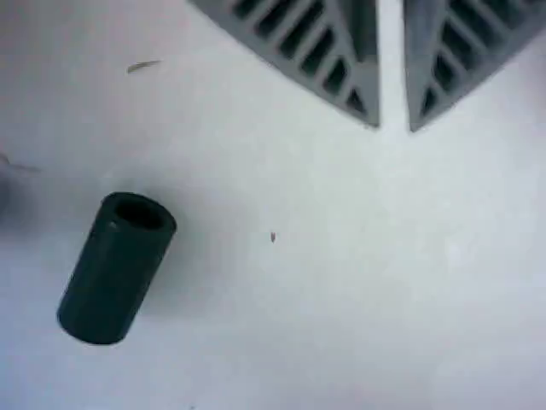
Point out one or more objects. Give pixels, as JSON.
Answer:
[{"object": "dark sleeve", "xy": [118, 269]}]

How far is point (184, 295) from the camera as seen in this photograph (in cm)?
17.8
